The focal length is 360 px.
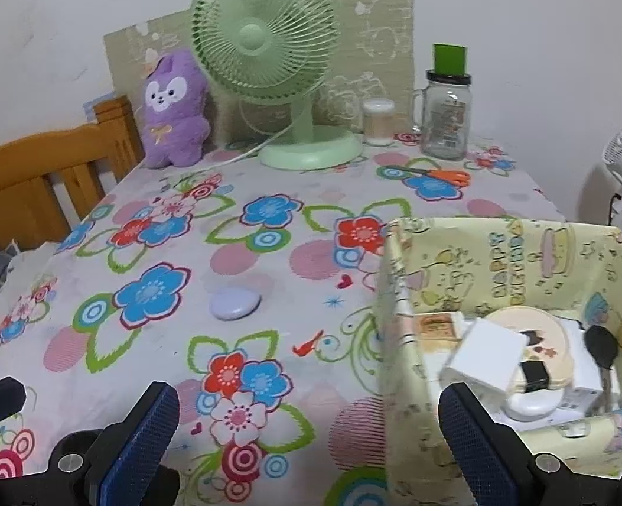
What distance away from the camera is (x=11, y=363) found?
0.27 metres

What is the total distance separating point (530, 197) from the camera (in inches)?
17.35

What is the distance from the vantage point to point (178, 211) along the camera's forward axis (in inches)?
18.60

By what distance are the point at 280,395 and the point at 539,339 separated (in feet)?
0.60

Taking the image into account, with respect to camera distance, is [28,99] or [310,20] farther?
[28,99]

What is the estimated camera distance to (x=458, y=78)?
0.47 m

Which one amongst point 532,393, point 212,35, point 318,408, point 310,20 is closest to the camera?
point 532,393

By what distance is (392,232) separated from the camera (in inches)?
8.35

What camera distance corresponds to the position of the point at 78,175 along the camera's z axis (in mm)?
707

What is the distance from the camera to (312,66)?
0.42m

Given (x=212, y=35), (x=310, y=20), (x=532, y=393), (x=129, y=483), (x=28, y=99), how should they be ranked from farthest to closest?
(x=28, y=99) > (x=212, y=35) > (x=310, y=20) > (x=532, y=393) > (x=129, y=483)

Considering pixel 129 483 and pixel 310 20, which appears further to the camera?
pixel 310 20

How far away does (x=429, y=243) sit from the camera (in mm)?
226

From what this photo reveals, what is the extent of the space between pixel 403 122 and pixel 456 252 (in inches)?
19.69

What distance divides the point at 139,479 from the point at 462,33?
729 millimetres

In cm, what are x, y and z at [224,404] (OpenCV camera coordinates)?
(-6.1, 10.5, 23.5)

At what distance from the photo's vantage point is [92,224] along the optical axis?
0.48 metres

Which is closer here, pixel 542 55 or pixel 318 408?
pixel 318 408

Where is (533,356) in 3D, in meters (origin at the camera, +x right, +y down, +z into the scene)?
(0.146, 0.064, 0.199)

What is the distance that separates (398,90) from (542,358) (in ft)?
1.85

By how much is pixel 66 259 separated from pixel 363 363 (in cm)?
40.7

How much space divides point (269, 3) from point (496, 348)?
42.6cm

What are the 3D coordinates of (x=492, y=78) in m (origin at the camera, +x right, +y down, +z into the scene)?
(0.343, -0.340, 0.578)
